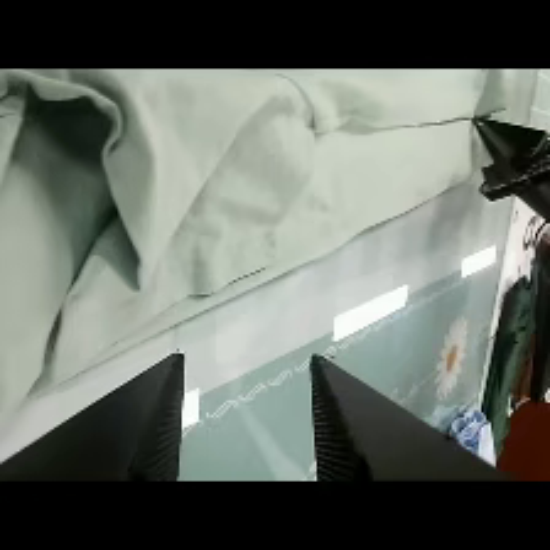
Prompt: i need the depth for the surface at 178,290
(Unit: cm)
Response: 34.4

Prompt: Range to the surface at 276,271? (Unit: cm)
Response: 42.1

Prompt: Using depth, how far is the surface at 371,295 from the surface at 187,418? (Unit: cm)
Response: 25.4

